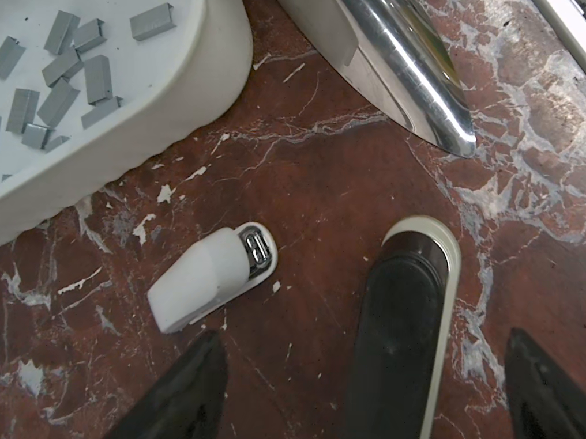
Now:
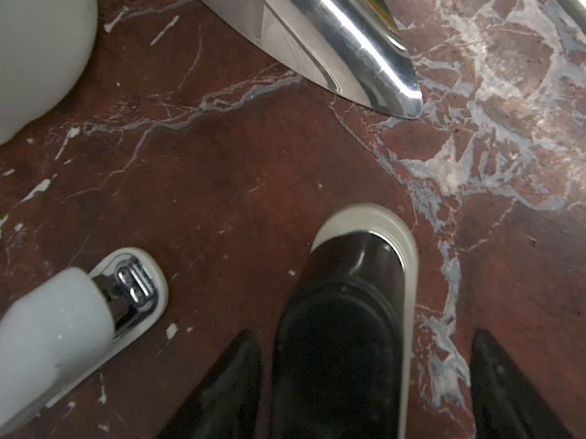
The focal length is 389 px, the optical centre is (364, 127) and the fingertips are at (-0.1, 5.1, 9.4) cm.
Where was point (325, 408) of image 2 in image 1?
[392, 330]
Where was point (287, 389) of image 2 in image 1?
[369, 314]
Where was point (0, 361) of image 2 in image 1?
[181, 277]
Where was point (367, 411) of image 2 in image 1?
[417, 336]
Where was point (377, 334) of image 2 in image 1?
[429, 289]
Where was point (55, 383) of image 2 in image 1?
[210, 301]
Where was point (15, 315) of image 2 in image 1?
[195, 249]
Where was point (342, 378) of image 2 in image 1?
[404, 313]
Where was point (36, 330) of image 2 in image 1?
[209, 260]
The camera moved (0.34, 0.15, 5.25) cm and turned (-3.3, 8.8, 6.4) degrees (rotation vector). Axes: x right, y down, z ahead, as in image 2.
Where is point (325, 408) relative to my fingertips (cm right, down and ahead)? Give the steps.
Match in image 1: (392, 330)
Lens distortion: small
With the camera's turn undone = (392, 330) rotated by (3.3, -8.8, -6.4) degrees = (353, 301)
Shift in y = 301 - 408 = -107 px
Pixels from centre = 301 - 127 = 174 px
Depth = (focal length * move down - pixels from centre * move ahead) / shift = (389 * 0.15 - 174 * 5.25) / (-107) = (58.35 - 913.5) / (-107) = -855.15 / (-107) = 8.0 cm
Right of the camera ~ -0.8 cm
Down from the camera ~ 5.4 cm
From the fingertips = (right, down, depth) - fingertips = (-0.8, 5.4, 8.0) - (-0.1, 5.1, 9.4) = (-0.7, 0.3, -1.4) cm
Is that point where the fingertips would close? yes
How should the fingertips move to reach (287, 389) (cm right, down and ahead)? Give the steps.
Match in image 1: (369, 314)
Lens distortion: small
With the camera's turn undone = (369, 314) rotated by (3.3, -8.8, -6.4) degrees = (329, 290)
Shift in y = 290 - 389 = -99 px
Pixels from centre = 290 - 127 = 163 px
Depth = (focal length * move down - pixels from centre * move ahead) / shift = (389 * 0.15 - 163 * 5.25) / (-99) = (58.35 - 855.75) / (-99) = -797.4 / (-99) = 8.1 cm
Right of the camera ~ -1.6 cm
Down from the camera ~ 5.1 cm
From the fingertips = (right, down, depth) - fingertips = (-1.6, 5.1, 8.1) - (-0.1, 5.1, 9.4) = (-1.5, 0.0, -1.3) cm
Is that point where the fingertips would close? yes
